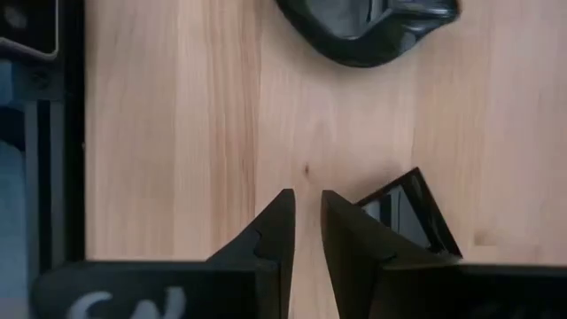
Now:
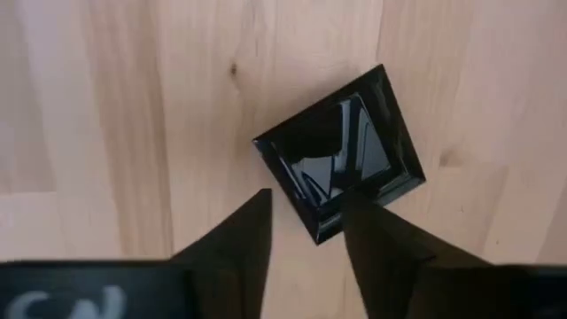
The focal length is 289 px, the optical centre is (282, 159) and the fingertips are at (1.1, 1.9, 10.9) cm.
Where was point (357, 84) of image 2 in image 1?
[400, 180]
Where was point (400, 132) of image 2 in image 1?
[433, 213]
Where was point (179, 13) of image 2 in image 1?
[271, 128]
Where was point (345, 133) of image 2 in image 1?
[393, 214]
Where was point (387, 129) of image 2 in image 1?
[425, 215]
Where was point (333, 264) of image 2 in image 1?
out of view
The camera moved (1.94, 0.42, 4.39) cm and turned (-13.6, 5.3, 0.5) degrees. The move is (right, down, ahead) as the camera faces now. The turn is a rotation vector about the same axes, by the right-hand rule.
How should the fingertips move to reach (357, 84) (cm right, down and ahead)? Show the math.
Match in image 1: (400, 180)
Lens distortion: small
With the camera's turn undone = (400, 180) rotated by (13.6, -5.3, -0.5) degrees = (371, 110)
Disparity in y = 110 - 84 = 26 px
Pixels from centre = 110 - 159 = -49 px
Depth = (focal length · move down - pixels from centre · move ahead) / disparity = (289 · 0.42 - (-49) · 4.39) / 26 = (121.38 - (-215.11)) / 26 = 336.49 / 26 = 12.9 cm
Right of the camera = (x - centre x) · depth / focal length = (357 - 282) · 12.9 / 289 = 3.3 cm
Down from the camera = (y - centre y) · depth / focal length = (84 - 159) · 12.9 / 289 = -3.3 cm
From the fingertips = (right, down, depth) - fingertips = (3.3, -3.3, 12.9) - (1.1, 1.9, 10.9) = (2.2, -5.2, 2.0) cm
Between the fingers? no
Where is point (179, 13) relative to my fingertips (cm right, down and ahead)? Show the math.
Match in image 1: (271, 128)
Lens distortion: small
With the camera's turn undone = (271, 128) rotated by (13.6, -5.3, -0.5) degrees = (242, 55)
Disparity in x = 242 - 179 = 63 px
Pixels from centre = 242 - 282 = -40 px
Depth = (focal length · move right - pixels from centre · move ahead) / disparity = (289 · 1.94 - (-40) · 4.39) / 63 = (560.66 - (-175.6)) / 63 = 736.26 / 63 = 11.7 cm
Right of the camera = (x - centre x) · depth / focal length = (179 - 282) · 11.7 / 289 = -4.2 cm
Down from the camera = (y - centre y) · depth / focal length = (13 - 159) · 11.7 / 289 = -5.9 cm
From the fingertips = (right, down, depth) - fingertips = (-4.2, -5.9, 11.7) - (1.1, 1.9, 10.9) = (-5.3, -7.8, 0.8) cm
Between the fingers? no
